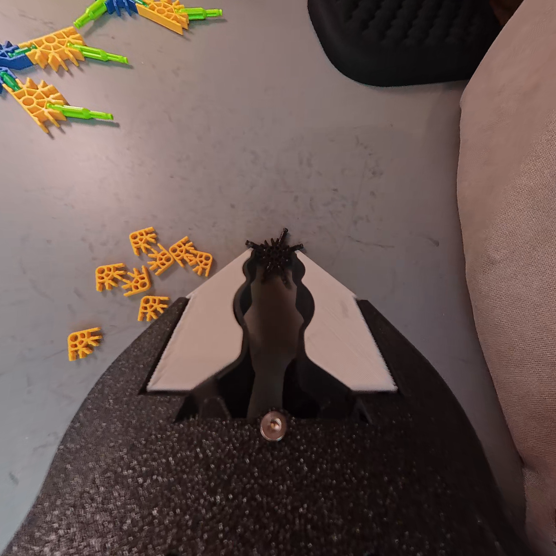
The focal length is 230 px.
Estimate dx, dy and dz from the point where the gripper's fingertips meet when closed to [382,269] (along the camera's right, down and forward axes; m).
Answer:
(0.075, 0.009, 0.015)

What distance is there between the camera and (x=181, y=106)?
0.17 m

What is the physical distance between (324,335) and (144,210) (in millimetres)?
139

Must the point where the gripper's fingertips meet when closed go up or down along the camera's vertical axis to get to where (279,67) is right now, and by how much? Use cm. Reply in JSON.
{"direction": "up", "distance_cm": 16.1}

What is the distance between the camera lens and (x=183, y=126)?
0.552 ft

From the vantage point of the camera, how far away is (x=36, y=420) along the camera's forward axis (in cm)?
11.8

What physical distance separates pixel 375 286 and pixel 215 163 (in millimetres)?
143

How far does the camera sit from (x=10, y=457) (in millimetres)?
113

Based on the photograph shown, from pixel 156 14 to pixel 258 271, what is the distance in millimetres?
214

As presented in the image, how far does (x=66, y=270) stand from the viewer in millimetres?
135

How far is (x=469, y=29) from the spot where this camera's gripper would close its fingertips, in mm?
278

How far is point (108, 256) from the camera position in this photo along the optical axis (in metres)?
0.14

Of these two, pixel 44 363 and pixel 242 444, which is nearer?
pixel 242 444

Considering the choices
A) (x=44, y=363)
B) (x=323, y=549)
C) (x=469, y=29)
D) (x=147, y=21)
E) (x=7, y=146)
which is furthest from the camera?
(x=469, y=29)

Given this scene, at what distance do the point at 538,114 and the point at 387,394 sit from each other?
189mm

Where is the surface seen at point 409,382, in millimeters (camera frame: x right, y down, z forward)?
(37, 29, 65)

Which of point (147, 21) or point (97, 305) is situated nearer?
point (97, 305)

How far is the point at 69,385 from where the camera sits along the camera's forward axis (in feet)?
0.40

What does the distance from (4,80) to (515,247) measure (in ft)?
1.10

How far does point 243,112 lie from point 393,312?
18.5 cm

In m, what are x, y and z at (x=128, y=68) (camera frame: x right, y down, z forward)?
(-0.110, -0.154, 0.172)

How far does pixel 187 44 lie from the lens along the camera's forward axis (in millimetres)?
185

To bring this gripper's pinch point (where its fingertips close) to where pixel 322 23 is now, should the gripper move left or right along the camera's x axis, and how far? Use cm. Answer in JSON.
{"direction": "right", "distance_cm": 3.8}

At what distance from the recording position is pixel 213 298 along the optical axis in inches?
3.79

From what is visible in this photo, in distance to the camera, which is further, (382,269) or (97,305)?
(382,269)

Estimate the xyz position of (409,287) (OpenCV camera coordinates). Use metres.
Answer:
(0.094, 0.007, 0.167)

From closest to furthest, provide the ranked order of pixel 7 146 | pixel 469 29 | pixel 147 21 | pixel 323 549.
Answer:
pixel 323 549 → pixel 7 146 → pixel 147 21 → pixel 469 29
